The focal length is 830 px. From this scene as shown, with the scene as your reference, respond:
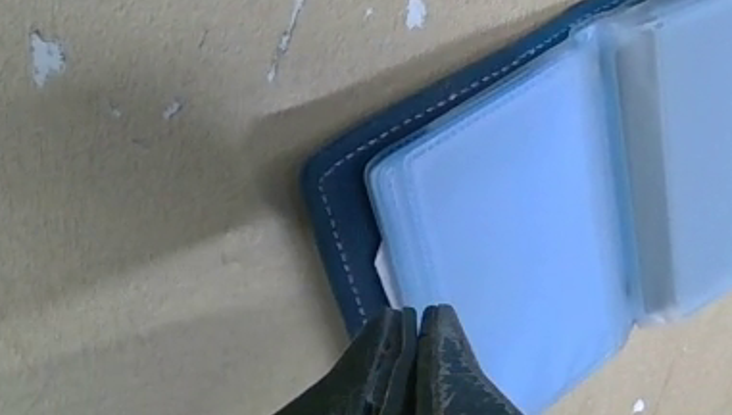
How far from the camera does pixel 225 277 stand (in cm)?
17.1

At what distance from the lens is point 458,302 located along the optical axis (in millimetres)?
186

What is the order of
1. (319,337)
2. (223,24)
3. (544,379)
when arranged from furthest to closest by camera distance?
1. (544,379)
2. (319,337)
3. (223,24)

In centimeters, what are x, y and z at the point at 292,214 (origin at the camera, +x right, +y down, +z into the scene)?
(-1.4, 0.1, 17.3)

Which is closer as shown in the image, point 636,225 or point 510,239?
point 510,239

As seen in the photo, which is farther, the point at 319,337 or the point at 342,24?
the point at 319,337

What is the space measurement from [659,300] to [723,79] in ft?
0.212

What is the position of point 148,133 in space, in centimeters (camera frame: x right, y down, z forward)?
(-3.8, -1.3, 15.2)

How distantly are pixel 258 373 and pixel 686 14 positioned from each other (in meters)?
0.130

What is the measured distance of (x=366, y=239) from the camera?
6.75 inches

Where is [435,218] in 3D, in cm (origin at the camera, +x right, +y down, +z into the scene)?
(1.5, 0.2, 17.4)

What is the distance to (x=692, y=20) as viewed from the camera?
192 millimetres

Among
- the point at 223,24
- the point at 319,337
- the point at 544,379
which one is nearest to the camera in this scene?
the point at 223,24

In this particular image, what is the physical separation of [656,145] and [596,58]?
0.099 feet

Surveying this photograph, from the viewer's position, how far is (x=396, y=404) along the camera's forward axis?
0.096 metres

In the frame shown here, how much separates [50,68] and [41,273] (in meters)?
0.037

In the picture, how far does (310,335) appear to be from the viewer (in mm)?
187

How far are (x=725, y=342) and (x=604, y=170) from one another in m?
0.121

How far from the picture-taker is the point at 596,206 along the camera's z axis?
203 millimetres

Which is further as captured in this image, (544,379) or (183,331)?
(544,379)

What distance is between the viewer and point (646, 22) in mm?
188

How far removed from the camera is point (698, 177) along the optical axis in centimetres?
21.2
